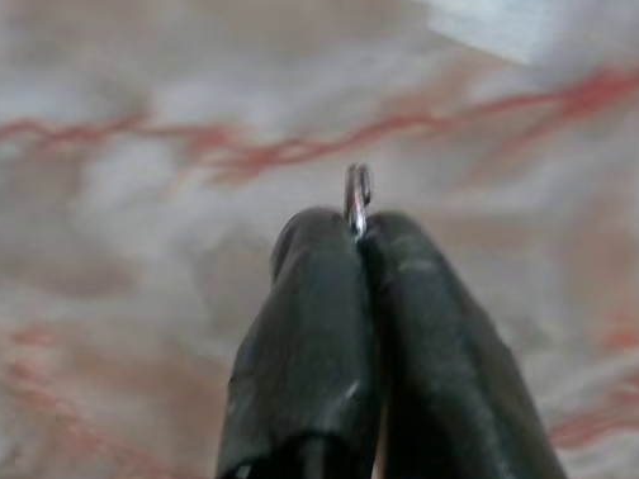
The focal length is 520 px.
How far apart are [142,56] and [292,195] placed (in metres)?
0.070

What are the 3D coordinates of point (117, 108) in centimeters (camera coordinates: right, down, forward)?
(-7.2, -4.6, 18.2)

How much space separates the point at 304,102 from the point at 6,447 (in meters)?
0.255

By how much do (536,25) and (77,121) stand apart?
6.29 inches

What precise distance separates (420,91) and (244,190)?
0.074 metres

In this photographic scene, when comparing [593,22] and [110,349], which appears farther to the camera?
[110,349]

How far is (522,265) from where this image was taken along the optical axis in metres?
0.202

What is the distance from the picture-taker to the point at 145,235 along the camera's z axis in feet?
0.682

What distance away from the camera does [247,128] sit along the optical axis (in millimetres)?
182

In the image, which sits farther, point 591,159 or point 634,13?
point 591,159

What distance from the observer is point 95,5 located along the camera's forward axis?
166 mm

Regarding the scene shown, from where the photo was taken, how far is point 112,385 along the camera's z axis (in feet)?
0.827

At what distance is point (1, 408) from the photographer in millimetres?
266

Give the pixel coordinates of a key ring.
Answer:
(359, 197)

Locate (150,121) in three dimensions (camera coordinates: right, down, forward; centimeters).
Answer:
(-6.1, -4.2, 18.4)

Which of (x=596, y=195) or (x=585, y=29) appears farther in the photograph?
(x=596, y=195)

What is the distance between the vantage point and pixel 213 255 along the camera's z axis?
0.688 ft

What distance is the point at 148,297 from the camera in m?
0.223
